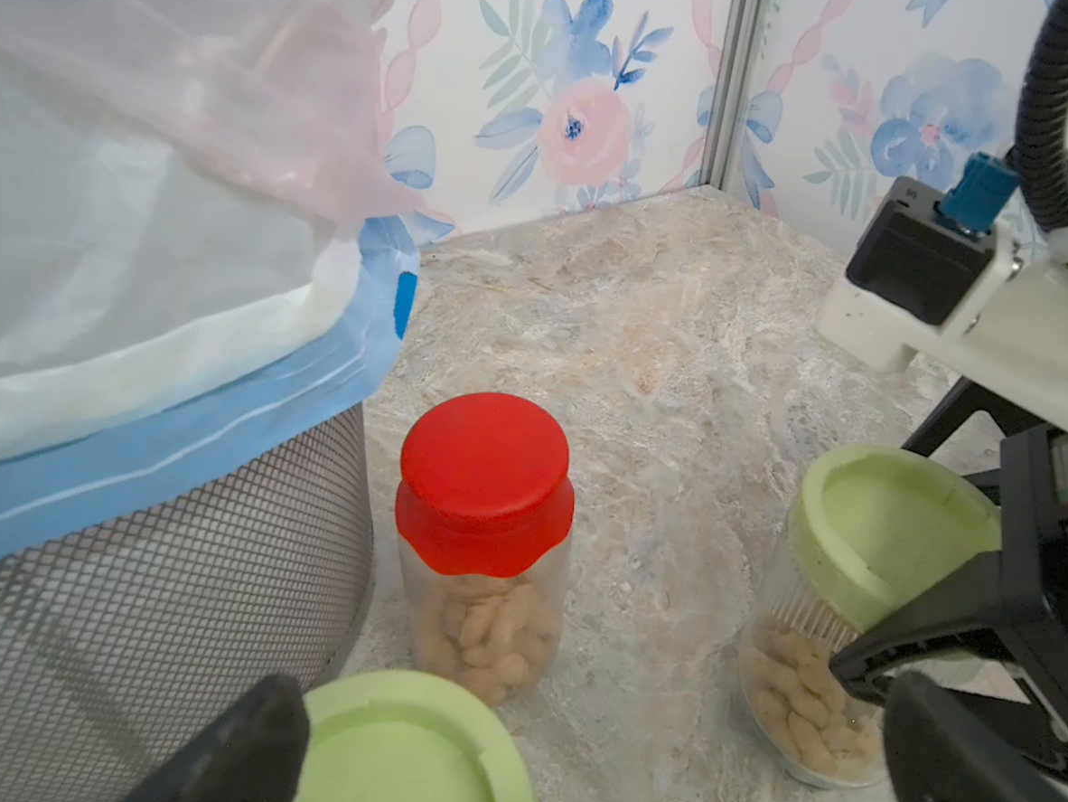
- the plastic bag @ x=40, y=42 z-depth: 9 centimetres.
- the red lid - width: 6 centimetres.
